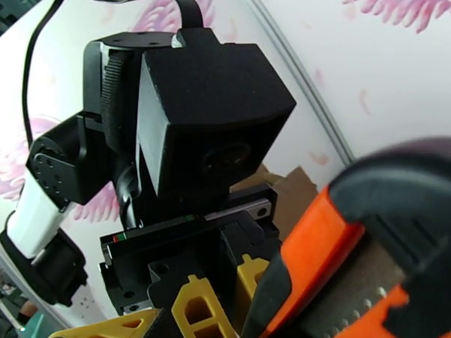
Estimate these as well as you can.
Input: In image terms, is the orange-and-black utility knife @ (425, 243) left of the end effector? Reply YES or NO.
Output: NO.
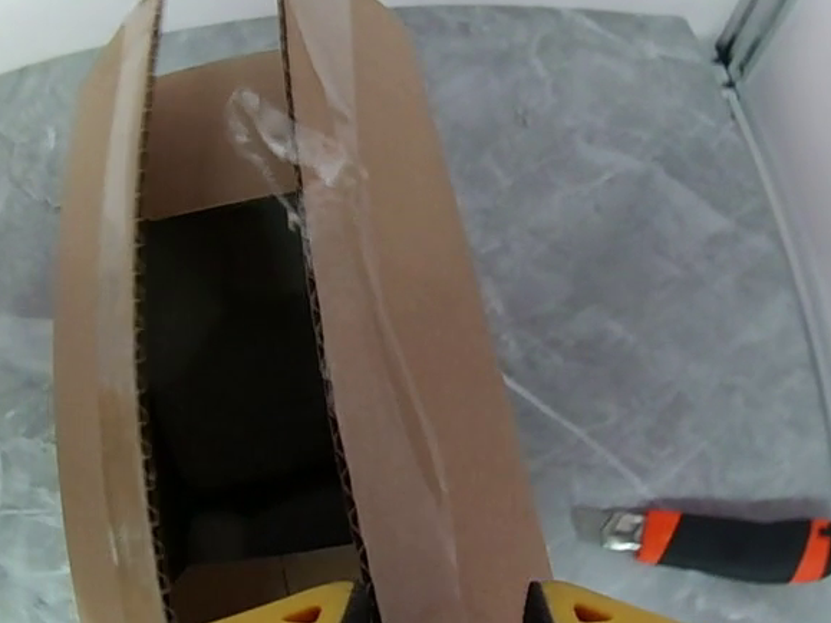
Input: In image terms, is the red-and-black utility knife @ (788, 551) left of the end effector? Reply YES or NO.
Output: NO.
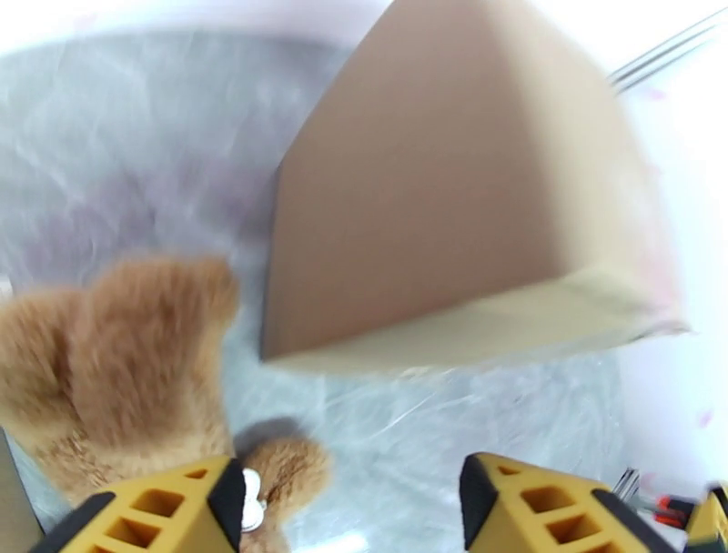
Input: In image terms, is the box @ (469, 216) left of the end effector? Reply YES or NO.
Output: NO.
